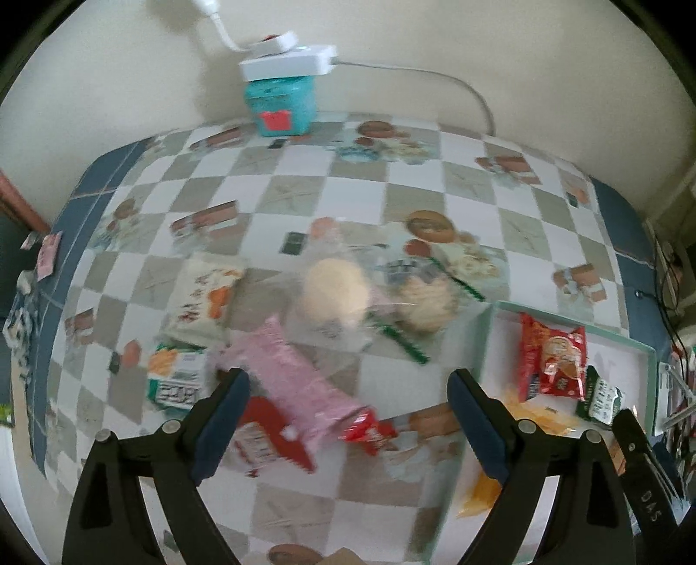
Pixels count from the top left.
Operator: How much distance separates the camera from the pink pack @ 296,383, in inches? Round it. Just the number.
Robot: 7
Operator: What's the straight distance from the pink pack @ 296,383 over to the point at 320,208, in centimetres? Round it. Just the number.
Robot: 17
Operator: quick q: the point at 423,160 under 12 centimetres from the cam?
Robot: No.
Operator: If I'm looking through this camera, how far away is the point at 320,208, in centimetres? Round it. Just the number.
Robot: 26
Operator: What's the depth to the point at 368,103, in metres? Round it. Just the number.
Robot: 0.31
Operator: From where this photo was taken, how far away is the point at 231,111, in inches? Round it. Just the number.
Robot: 13
